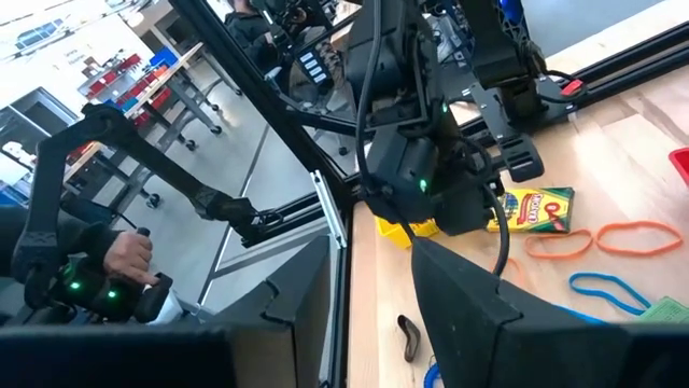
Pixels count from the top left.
**Need to know if pixel (346,227) is further from the camera than pixel (466,79).**
no

**Give me the range from the camera to pixel (254,279). Use cm. A rough figure will do.**
about 216cm

**Need the camera-distance difference: pixel (615,32) minus pixel (524,138). Use cm. A rough figure will do.**
about 25cm

**Tell me the distance from the viewpoint to pixel (584,175). Use cm. A rough figure will do.**
about 47cm

**Estimate the camera's range to pixel (631,191). Use cm. A rough figure will do.**
about 42cm

